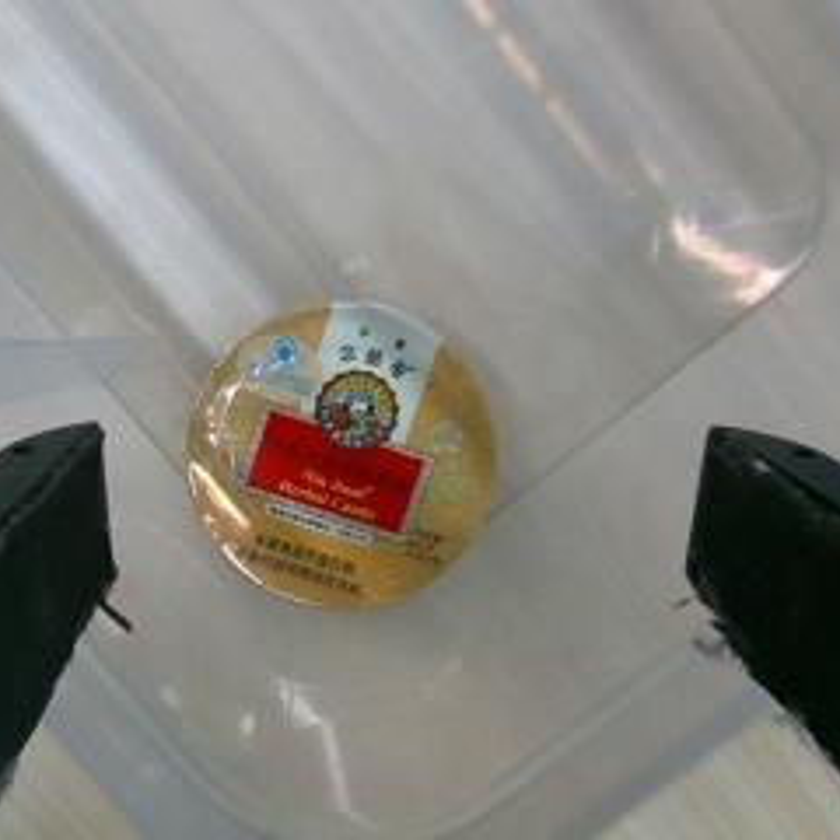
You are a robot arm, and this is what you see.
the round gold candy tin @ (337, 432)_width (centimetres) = 6.8
